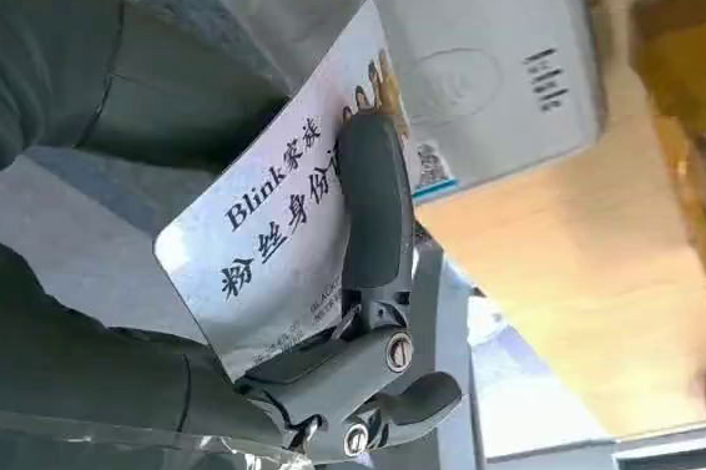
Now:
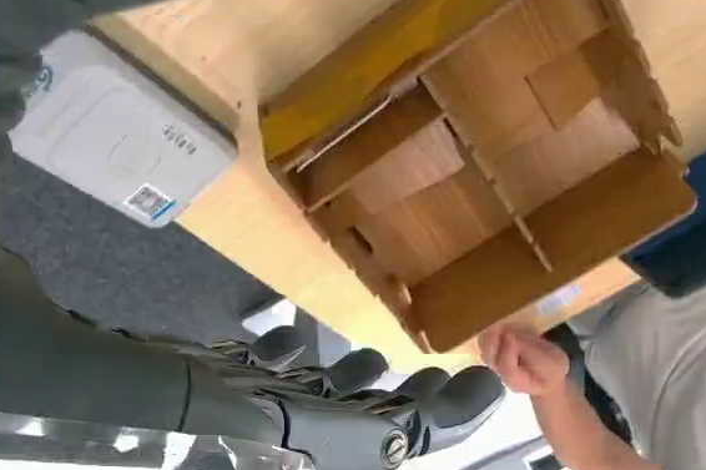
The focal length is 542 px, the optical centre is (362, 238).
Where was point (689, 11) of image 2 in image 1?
out of view
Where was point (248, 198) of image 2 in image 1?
[525, 176]
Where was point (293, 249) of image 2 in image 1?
[551, 259]
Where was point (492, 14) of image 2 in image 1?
out of view
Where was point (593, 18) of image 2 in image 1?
out of view
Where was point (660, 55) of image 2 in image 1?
out of view
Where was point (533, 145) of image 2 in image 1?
out of view
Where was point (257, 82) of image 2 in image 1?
out of view
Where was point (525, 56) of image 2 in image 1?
out of view
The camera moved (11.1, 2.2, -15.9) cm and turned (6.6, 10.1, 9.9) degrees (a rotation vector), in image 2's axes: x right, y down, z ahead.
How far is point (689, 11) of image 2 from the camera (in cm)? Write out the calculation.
Same point in image 1: out of view, so can't triangulate
Depth by eye: about 38.3 cm
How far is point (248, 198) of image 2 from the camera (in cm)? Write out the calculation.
Same point in image 1: (525, 176)
Lens distortion: small
With the camera's turn undone = (525, 176) rotated by (-6.6, -10.1, -9.9) degrees = (417, 222)
Disparity in x = 417 - 248 = 169 px
Pixels from centre = 417 - 362 = 55 px
Depth = (focal length * move right - pixels from centre * move ahead) / disparity = (542 * 11.1 - 55 * (-15.9)) / 169 = (6016.2 - (-874.5)) / 169 = 6890.7 / 169 = 40.8 cm
